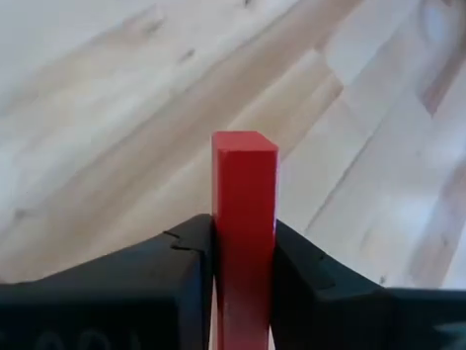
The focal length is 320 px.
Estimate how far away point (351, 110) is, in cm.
26.4
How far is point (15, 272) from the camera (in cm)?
14.2
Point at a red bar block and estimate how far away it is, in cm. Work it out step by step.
Location: (244, 151)
Edges: (217, 240), (273, 240)
Span in pixels = 273 - 217 = 56 px
True span ~ 1.4 cm
Distance from the camera = focal length * true span / span in pixels = 320 * 1.4 / 56 = 8.0 cm
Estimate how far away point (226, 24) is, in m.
0.224
